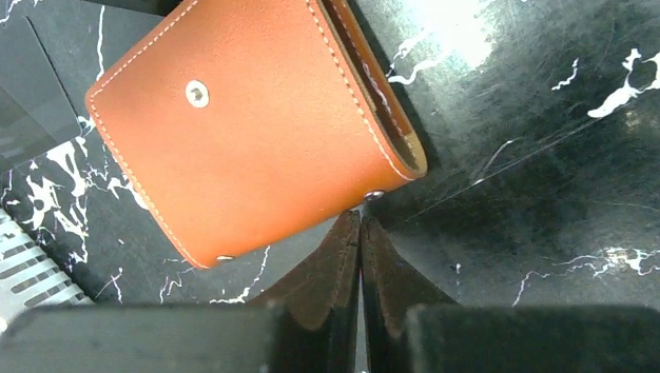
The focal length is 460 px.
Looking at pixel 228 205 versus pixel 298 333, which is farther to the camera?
pixel 228 205

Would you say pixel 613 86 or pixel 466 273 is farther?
pixel 466 273

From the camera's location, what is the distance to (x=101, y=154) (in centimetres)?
20.8

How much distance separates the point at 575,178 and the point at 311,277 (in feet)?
0.253

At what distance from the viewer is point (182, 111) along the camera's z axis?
15.2 cm

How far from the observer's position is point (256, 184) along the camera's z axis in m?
0.150

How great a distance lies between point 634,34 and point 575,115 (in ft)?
0.075

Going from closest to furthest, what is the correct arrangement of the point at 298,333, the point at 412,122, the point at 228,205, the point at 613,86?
the point at 298,333 → the point at 613,86 → the point at 412,122 → the point at 228,205

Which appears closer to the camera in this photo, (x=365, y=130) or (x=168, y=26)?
(x=365, y=130)

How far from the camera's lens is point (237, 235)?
0.164 meters

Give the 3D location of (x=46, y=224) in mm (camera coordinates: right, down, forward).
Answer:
(-148, 20, 251)

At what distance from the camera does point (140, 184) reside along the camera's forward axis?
173 millimetres

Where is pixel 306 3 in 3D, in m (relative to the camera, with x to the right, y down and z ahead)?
(-0.006, -0.048, 0.119)

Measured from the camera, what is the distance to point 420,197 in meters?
0.142

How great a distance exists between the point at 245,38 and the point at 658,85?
109mm

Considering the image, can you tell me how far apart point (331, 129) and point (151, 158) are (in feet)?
0.244

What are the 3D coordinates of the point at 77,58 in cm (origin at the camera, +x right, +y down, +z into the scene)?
(-10.3, -5.3, 19.3)

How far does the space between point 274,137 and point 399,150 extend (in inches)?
1.52

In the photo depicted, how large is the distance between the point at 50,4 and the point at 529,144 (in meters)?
0.191

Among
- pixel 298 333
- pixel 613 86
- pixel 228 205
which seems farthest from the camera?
pixel 228 205

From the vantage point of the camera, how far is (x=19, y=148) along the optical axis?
0.774 feet

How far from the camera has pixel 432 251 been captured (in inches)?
5.79

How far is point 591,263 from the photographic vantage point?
124mm
